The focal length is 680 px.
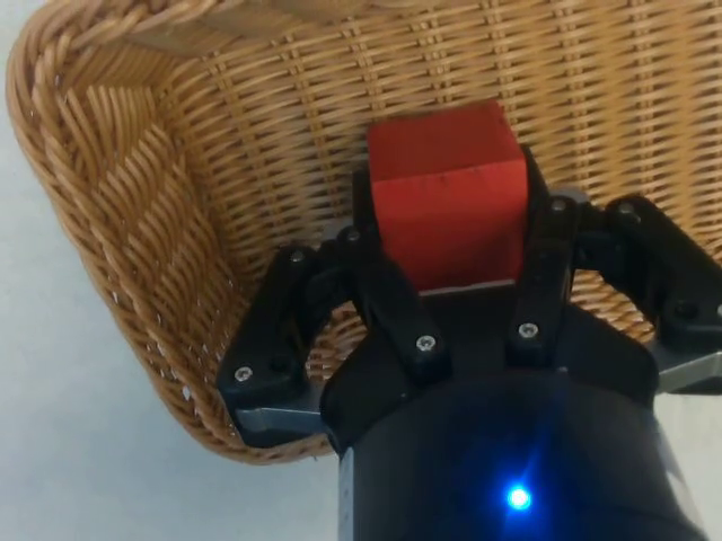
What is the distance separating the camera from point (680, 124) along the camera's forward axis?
0.894 ft

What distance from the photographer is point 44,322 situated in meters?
0.326

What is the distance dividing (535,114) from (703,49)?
0.211 ft

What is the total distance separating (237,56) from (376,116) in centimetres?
5.5

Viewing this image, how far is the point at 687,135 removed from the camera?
0.275 metres

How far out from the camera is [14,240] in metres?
0.300

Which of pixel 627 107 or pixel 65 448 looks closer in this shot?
pixel 627 107

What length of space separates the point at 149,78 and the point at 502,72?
5.05 inches

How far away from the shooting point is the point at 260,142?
26.7cm

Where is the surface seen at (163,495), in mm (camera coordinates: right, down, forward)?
(-116, 124, 401)

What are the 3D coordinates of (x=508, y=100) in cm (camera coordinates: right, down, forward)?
(5.5, -6.9, 26.3)

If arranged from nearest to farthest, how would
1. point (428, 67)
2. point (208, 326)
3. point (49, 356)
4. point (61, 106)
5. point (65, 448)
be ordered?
point (61, 106)
point (428, 67)
point (208, 326)
point (49, 356)
point (65, 448)

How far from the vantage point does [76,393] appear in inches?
13.90

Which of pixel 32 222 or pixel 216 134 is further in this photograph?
pixel 32 222

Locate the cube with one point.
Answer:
(449, 201)

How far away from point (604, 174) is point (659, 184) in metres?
0.024

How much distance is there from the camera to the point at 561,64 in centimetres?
25.7

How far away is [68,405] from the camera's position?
357 millimetres
